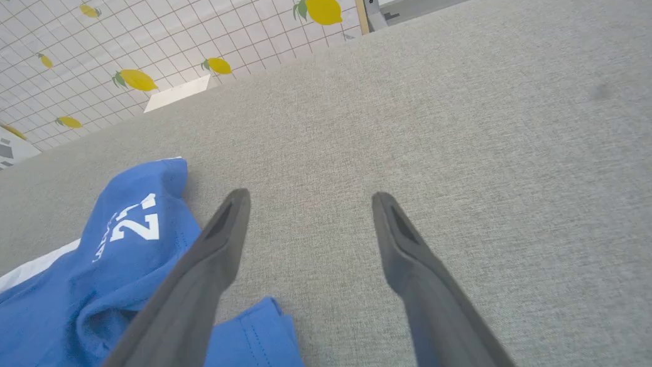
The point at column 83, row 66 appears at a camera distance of 83 cm.
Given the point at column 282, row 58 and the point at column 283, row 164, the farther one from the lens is the point at column 282, row 58.
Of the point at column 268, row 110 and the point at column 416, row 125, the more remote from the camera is the point at column 268, row 110.
